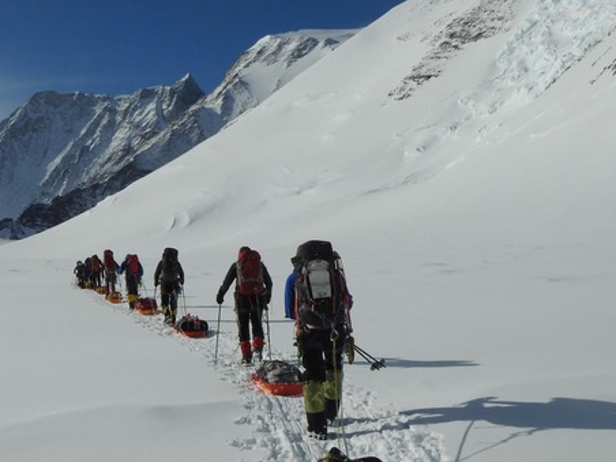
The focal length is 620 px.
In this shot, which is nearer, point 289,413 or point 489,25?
point 289,413

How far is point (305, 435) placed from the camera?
5910 millimetres

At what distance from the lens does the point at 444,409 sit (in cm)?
639

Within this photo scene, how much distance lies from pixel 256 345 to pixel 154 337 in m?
3.27

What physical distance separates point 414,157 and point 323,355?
47575 millimetres

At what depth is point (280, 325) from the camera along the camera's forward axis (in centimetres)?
1324

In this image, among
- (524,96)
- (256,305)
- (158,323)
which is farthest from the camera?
(524,96)

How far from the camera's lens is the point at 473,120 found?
172 ft

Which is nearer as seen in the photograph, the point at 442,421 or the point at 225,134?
the point at 442,421

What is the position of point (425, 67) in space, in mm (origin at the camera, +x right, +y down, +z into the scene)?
(12108, -16958, 65071)

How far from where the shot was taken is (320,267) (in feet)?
19.3

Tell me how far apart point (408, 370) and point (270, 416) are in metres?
2.44

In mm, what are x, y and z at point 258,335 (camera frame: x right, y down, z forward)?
(-766, 1592, 9380)

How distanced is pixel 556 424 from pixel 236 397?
333 cm

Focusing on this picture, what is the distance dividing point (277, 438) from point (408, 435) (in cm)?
120

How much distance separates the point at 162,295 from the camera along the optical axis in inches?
528

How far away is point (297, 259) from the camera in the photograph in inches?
240

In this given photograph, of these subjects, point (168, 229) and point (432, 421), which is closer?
point (432, 421)

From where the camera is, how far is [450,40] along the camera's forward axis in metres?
66.4

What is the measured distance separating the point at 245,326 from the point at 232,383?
1.62m

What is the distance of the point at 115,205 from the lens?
2568 inches

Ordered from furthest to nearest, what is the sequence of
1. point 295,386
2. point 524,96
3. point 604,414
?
point 524,96 > point 295,386 > point 604,414

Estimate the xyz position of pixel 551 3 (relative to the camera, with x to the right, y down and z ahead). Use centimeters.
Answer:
(2075, -1953, 5454)
